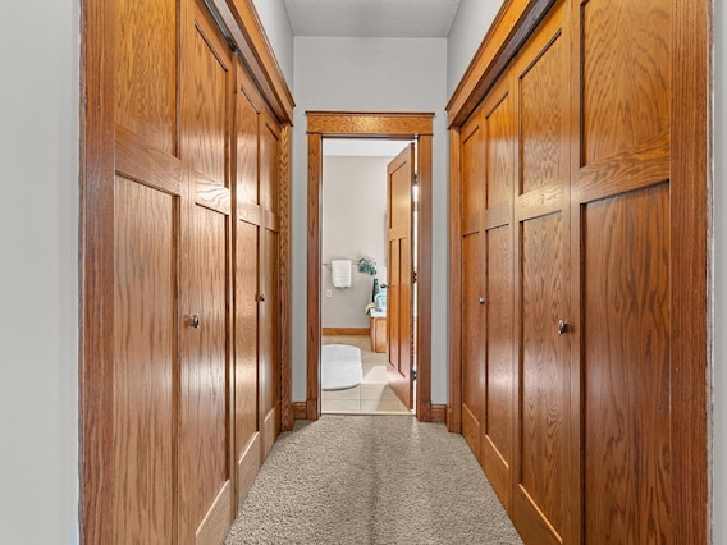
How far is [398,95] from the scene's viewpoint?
328cm

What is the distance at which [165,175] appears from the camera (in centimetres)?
128

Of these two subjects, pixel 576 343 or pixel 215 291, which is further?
pixel 215 291

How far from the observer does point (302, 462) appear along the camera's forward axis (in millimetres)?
2587

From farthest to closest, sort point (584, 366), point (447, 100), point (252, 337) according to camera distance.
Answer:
point (447, 100), point (252, 337), point (584, 366)

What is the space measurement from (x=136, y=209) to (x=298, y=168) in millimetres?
2200

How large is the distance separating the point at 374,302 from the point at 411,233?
341cm

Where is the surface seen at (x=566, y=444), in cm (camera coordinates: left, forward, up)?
(-65, 152, -55)

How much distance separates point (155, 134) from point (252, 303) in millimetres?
1255

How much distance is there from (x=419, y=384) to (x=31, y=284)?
112 inches

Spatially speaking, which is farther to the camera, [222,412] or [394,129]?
[394,129]

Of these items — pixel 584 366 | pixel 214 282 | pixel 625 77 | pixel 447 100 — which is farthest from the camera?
pixel 447 100

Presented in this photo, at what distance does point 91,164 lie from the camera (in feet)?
2.74

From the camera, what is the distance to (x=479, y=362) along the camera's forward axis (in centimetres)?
264

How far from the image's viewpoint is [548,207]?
66.2 inches

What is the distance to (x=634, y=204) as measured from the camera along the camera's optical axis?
1148mm

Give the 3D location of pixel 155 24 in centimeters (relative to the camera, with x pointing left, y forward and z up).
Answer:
(54, 123, 65)

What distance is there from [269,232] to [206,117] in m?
1.20

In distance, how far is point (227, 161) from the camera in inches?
75.6

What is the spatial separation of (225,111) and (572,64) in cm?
128

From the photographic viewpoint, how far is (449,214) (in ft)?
10.4

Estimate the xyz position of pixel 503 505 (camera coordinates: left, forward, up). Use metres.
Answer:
(-0.63, 2.14, -1.05)

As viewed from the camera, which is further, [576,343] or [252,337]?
[252,337]
